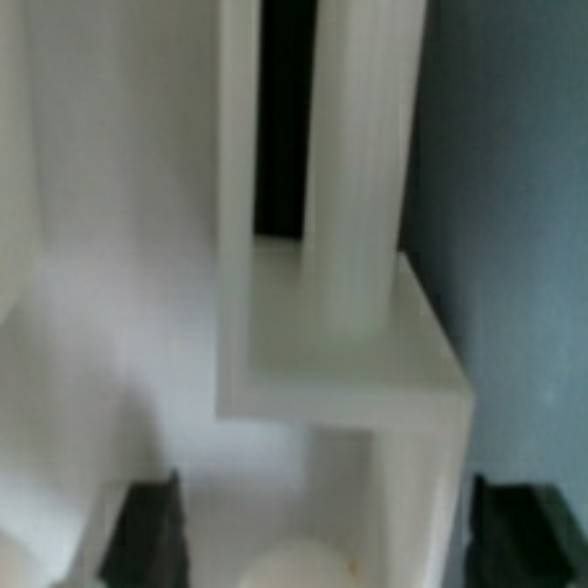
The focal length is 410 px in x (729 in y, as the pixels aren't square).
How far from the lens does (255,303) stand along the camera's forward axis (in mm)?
63

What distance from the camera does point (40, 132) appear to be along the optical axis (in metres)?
0.068

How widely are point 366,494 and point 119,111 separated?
2.53 inches

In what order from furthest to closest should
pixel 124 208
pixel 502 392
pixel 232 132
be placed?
pixel 502 392, pixel 124 208, pixel 232 132

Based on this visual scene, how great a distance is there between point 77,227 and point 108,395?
0.064 ft

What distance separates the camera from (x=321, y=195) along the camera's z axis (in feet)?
0.193

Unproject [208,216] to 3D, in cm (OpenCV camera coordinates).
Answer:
(-1.6, -0.7, 7.4)

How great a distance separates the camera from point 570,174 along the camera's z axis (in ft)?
0.269

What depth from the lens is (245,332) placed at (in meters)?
0.050

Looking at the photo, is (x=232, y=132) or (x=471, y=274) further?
(x=471, y=274)

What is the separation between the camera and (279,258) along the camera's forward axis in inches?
2.88

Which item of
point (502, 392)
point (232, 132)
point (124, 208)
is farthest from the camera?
point (502, 392)

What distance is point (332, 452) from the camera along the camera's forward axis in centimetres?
8.8

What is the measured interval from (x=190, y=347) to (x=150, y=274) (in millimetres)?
11

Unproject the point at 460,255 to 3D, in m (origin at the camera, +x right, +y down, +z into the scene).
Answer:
(0.033, -0.004, 0.084)

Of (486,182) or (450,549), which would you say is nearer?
(486,182)

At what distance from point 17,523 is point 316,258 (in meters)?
0.072

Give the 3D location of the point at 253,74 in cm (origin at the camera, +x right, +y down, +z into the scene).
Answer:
(-0.5, -1.2, 4.2)

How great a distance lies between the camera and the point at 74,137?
69mm

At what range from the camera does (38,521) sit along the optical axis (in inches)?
3.38

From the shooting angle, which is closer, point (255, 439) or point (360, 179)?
point (360, 179)

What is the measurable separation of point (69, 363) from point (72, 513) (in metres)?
0.020

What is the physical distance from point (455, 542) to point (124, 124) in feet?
0.296
